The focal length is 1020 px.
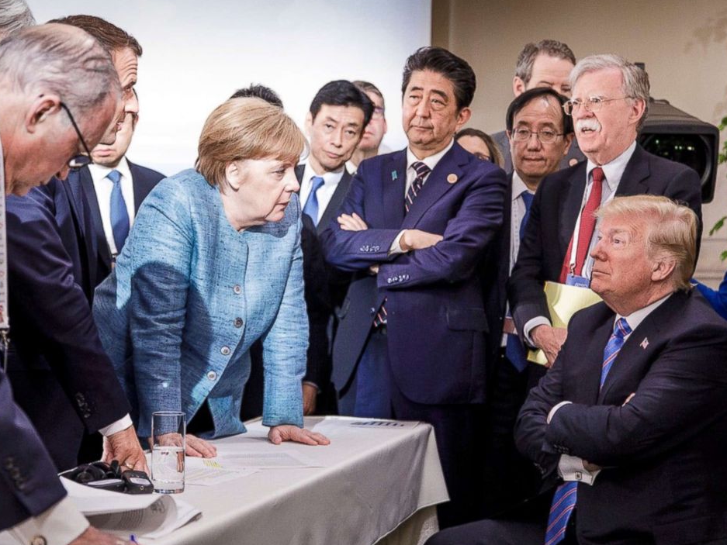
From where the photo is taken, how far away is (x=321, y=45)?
4.08 meters

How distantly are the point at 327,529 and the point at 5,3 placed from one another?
4.17 ft

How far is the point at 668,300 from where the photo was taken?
2.48 meters

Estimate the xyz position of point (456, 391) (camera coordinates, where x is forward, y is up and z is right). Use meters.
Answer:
(3.07, -0.36, 0.28)

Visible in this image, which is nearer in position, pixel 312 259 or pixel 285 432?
pixel 285 432

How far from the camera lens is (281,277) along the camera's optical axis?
2496mm

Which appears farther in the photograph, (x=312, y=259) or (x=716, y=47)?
(x=716, y=47)

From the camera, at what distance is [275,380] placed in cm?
251

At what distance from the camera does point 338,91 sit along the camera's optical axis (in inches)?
149

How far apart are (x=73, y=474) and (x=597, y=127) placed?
1967 mm

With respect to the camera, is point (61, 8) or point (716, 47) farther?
point (716, 47)

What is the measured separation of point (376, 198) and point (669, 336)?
48.0 inches

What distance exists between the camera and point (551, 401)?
259 centimetres

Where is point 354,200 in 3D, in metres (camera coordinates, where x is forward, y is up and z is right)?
(3.36, 0.24, -0.03)

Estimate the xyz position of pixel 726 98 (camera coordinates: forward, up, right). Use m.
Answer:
(5.79, 0.99, 2.05)

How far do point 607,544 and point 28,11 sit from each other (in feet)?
5.66

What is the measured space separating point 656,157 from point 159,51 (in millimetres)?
1622

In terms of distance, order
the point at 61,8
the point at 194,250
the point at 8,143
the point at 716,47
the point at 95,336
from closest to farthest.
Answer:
the point at 8,143
the point at 95,336
the point at 194,250
the point at 61,8
the point at 716,47

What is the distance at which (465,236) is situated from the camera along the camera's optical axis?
10.1 ft

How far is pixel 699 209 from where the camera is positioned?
9.78 feet

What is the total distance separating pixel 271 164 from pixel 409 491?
2.95ft

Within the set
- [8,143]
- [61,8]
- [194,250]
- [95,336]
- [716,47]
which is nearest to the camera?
[8,143]

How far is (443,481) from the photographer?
2775 millimetres
